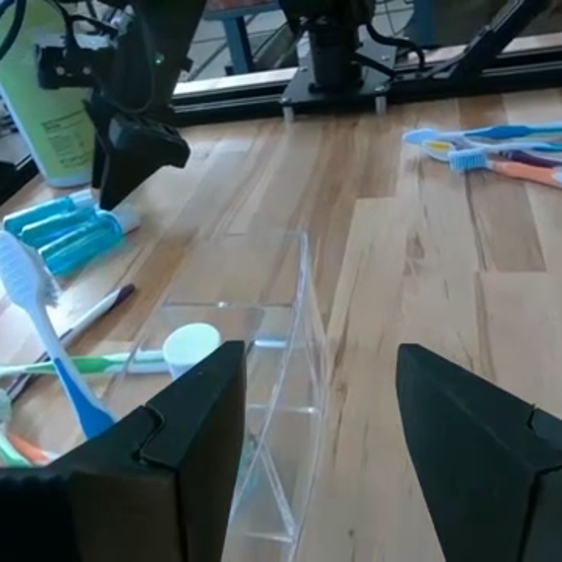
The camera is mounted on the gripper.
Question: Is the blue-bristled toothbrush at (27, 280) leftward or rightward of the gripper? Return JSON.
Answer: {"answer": "left"}

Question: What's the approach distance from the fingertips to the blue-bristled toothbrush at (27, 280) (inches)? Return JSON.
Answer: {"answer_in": 3.5}

